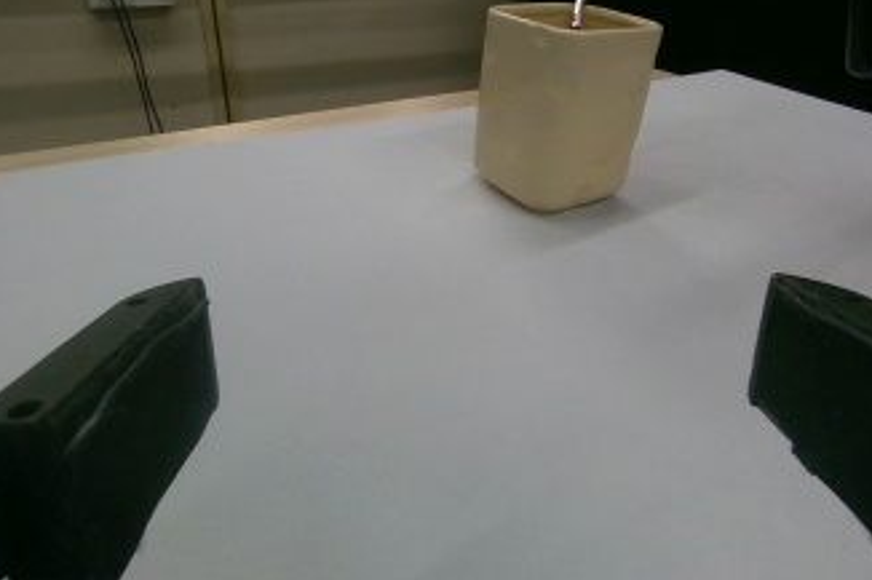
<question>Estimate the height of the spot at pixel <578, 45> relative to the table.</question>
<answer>It's 103 mm up.</answer>
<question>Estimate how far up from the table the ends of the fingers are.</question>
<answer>The drop is 101 mm.</answer>
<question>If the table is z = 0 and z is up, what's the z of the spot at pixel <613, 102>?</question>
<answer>It's 71 mm up.</answer>
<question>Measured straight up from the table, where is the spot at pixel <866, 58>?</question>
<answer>It's 109 mm up.</answer>
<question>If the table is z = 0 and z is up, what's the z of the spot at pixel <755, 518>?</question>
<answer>It's 0 mm up.</answer>
